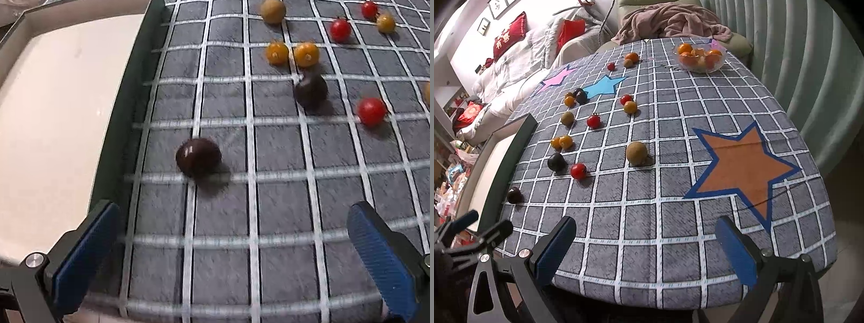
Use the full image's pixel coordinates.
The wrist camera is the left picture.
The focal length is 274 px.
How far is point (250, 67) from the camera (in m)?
0.230
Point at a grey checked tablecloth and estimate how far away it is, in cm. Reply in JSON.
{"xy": [275, 242], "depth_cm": 15.1}
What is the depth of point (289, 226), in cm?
15.7
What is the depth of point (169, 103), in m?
0.211
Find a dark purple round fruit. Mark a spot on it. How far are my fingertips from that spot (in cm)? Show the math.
Where the fingertips would meet: at (233, 195), depth ≈ 13.1 cm
Dark purple round fruit: at (198, 156), depth ≈ 16.6 cm
Ahead = object depth - fingertip depth = 16.6 - 13.1 = 3.5 cm
Right of the fingertips ≈ -2.1 cm
Down from the fingertips ≈ -1.5 cm
Distance = √(ahead² + right² + down²) = √(3.5² + (-2.1)² + (-1.5)²) = 4.3 cm
